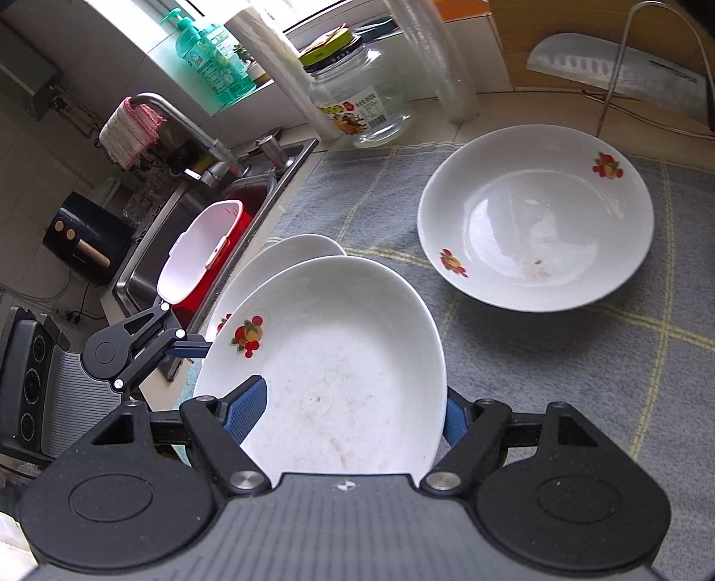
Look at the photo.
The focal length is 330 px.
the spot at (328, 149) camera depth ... 453 mm
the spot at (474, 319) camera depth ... 218 mm
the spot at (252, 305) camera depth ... 208 mm
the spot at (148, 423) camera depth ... 75 mm
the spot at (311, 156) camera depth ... 472 mm
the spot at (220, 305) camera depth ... 338 mm
